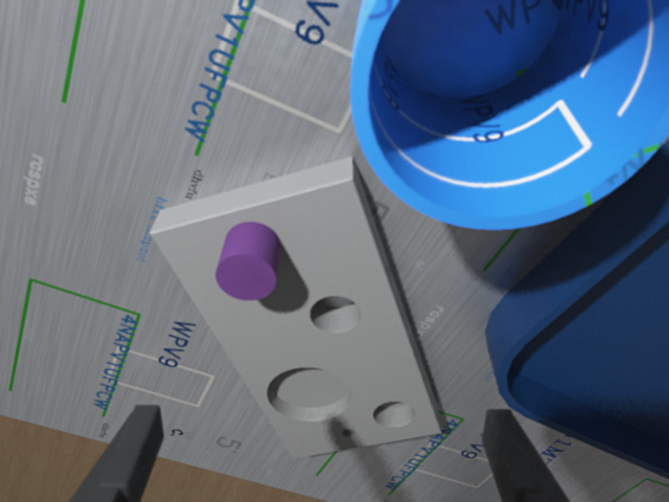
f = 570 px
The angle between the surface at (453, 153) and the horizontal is 86°.
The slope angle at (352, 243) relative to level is 0°.
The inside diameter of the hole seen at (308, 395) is 4.4 cm.
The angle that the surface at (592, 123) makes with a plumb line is 4°.
